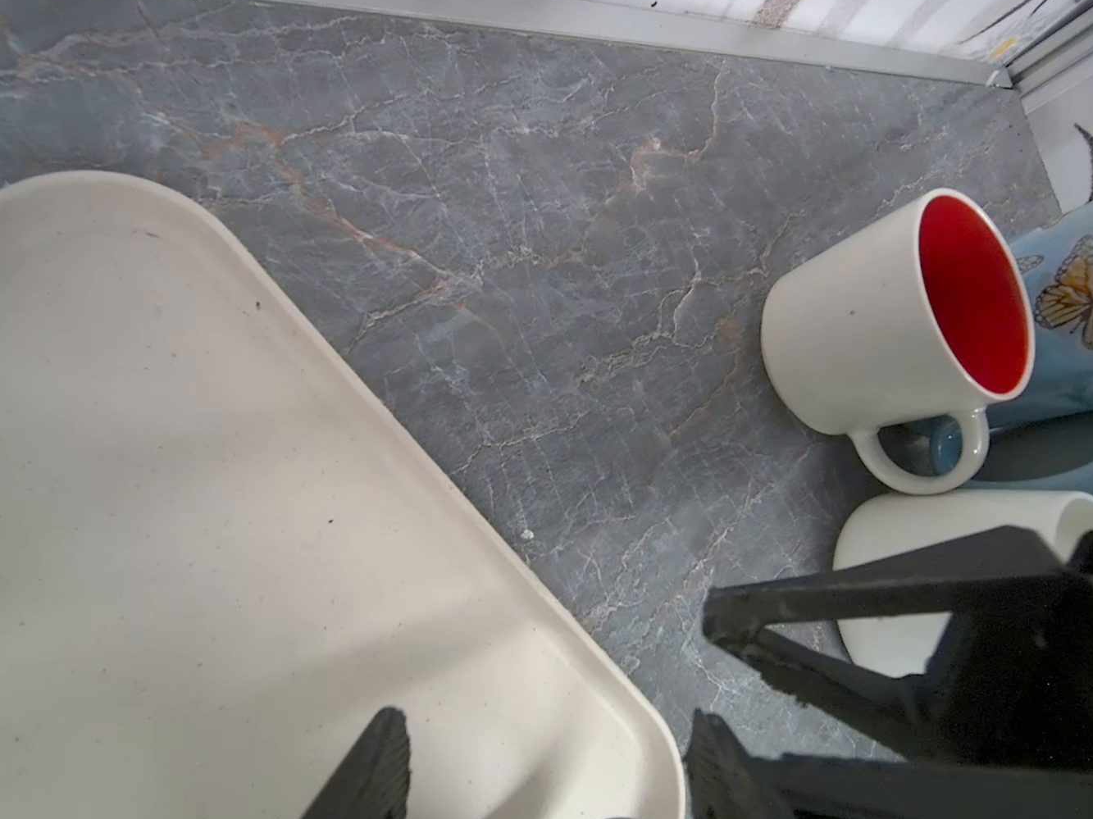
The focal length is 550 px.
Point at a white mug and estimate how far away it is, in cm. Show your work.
Location: (894, 323)
Edge pixels: (845, 239), (978, 467)
Size in the image = √((978 - 845)² + (467 - 239)²) = 264 px
True size ≈ 10.5 cm
Distance from the camera = focal length × true size / size in the image = 550 × 10.5 / 264 = 21.9 cm
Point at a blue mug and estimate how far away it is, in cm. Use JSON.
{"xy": [1070, 255], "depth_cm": 23.3}
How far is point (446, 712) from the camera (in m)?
0.173
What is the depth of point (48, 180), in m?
0.144
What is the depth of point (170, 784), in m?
0.140
